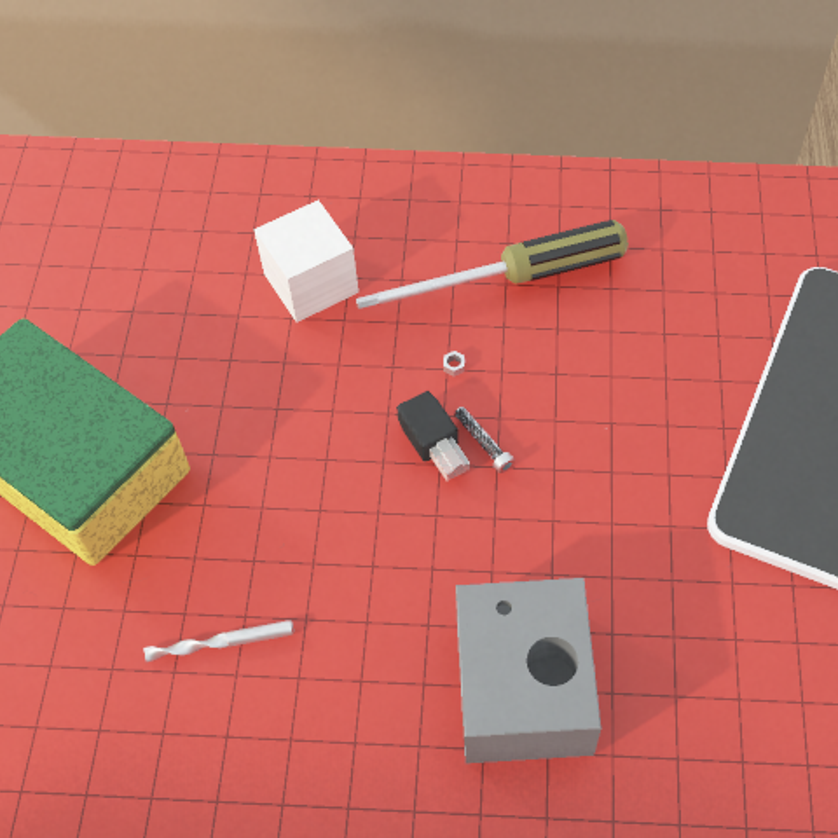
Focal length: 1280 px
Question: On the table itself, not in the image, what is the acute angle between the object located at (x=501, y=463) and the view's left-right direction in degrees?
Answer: 55

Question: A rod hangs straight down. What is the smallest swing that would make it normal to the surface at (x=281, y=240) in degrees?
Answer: 0

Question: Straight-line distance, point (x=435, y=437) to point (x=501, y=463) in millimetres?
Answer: 31

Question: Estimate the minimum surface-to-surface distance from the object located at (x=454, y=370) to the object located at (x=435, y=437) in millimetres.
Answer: 19

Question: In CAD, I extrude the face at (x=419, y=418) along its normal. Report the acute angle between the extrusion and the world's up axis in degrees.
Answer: 1

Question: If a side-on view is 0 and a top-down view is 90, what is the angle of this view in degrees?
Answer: 59

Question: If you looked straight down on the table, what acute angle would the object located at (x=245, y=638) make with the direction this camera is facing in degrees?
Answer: 84

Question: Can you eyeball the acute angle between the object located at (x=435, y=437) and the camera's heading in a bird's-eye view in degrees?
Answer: 26

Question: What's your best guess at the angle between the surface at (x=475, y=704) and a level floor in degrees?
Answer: 0

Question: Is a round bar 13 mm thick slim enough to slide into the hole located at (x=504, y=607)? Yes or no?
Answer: No.

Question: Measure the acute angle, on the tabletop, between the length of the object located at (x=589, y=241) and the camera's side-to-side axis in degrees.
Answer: 16

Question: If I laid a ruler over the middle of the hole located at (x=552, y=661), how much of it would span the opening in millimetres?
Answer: 20

